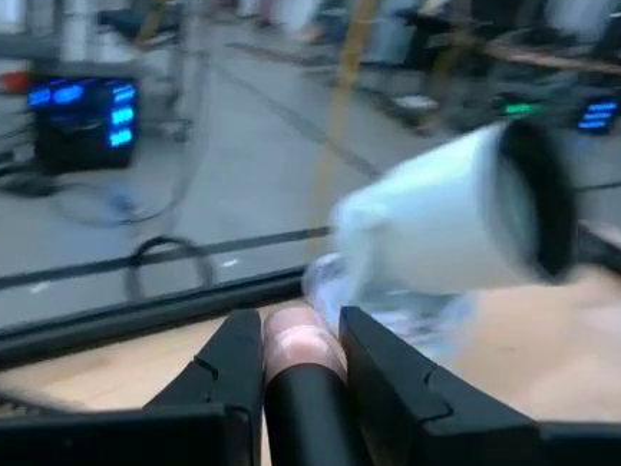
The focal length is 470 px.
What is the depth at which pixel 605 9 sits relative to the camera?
4.491m

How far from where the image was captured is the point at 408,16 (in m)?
4.201

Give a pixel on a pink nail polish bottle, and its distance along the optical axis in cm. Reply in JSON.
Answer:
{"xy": [300, 350], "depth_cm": 8.5}

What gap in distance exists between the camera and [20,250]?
5.105 ft

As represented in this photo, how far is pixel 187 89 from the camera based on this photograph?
3214 millimetres

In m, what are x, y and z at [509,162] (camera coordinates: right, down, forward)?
(0.142, -0.050, 0.351)

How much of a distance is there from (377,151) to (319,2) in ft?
8.037

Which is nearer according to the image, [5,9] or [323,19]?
[5,9]

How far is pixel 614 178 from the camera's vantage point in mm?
3875

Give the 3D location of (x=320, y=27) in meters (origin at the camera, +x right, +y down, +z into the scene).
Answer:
(0.093, -2.226, 5.112)

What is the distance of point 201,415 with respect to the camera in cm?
3.4

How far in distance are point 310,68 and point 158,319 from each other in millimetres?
5076

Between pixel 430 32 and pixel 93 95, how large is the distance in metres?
3.138

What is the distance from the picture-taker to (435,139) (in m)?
4.058

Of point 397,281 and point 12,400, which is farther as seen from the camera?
point 397,281

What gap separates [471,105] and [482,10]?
75.0 cm

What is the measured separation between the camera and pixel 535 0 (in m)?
4.213

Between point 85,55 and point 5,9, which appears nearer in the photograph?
point 5,9
